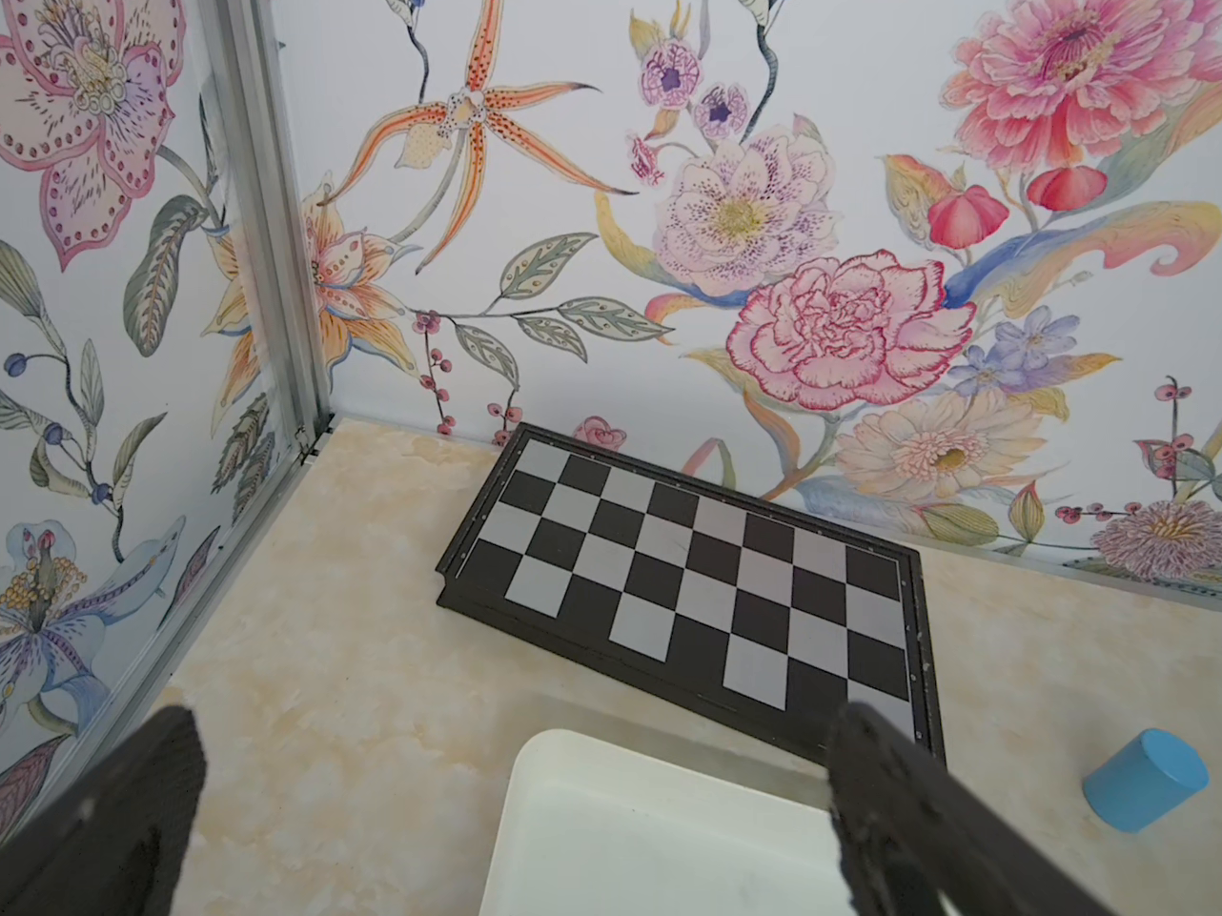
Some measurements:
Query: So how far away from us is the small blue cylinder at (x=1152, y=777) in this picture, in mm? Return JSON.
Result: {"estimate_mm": 346}
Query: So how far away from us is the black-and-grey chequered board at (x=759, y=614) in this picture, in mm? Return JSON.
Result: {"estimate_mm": 421}
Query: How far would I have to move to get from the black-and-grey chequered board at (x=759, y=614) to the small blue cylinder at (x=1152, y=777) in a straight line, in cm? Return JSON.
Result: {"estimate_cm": 20.8}
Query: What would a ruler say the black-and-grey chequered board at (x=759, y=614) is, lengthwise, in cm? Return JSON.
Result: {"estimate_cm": 31.2}
